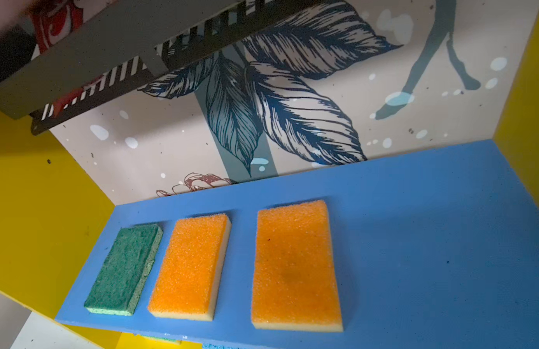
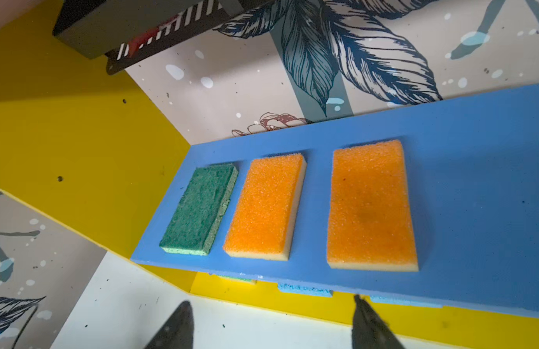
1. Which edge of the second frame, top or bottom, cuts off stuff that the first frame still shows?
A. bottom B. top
B
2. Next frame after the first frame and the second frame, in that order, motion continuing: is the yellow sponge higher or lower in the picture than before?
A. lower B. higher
B
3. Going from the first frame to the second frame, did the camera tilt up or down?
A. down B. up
A
